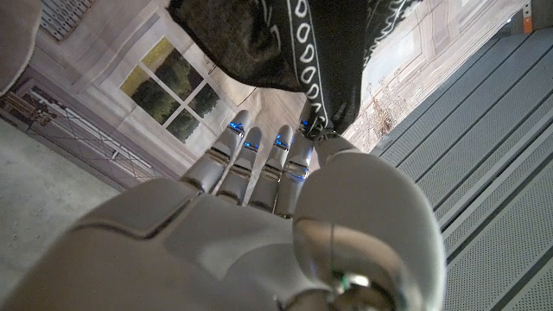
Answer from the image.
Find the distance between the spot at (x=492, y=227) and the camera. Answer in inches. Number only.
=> 35.0
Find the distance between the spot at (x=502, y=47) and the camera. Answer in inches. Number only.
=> 62.3
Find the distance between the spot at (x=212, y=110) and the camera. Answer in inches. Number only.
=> 21.7
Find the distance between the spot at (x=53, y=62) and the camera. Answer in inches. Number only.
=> 16.5
